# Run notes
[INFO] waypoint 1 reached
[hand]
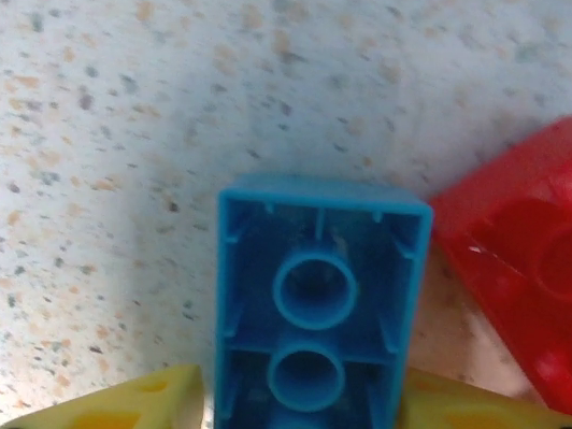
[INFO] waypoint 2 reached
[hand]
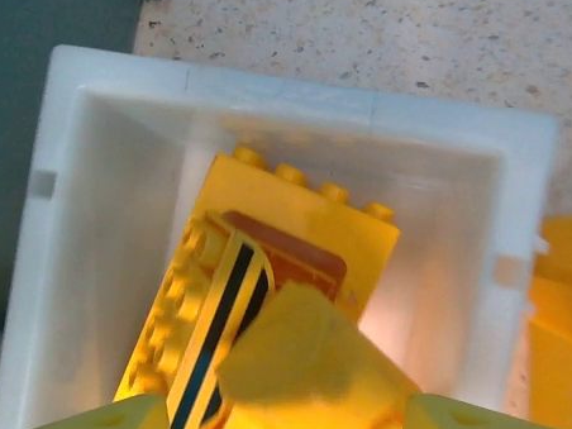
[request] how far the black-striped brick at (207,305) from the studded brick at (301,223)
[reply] approx 41 mm
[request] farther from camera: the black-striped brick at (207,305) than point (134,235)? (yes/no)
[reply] no
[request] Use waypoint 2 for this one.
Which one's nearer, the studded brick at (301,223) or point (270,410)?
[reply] Point (270,410), I think.
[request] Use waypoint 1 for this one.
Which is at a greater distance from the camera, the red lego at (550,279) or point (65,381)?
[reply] That's point (65,381).
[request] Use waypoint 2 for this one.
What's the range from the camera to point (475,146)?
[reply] 110 mm or so.
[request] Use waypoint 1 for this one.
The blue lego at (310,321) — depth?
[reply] The depth is 69 mm.
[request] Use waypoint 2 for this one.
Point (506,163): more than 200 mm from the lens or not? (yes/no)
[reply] no
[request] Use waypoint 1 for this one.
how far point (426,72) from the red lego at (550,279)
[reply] Somewhere around 42 mm.
